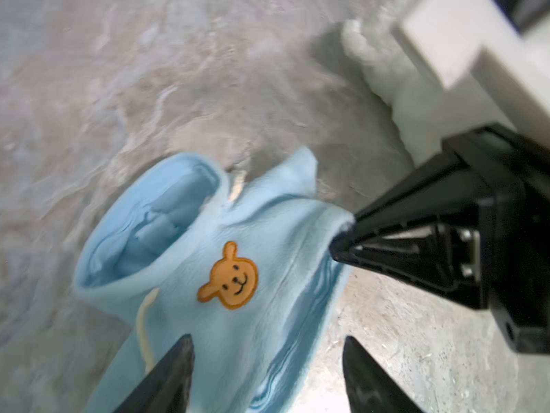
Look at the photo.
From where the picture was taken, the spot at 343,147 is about 26.7 cm away.
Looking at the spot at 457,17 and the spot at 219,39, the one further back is the spot at 219,39.
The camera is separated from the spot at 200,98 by 24.3 cm.
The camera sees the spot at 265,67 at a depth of 28.2 cm.
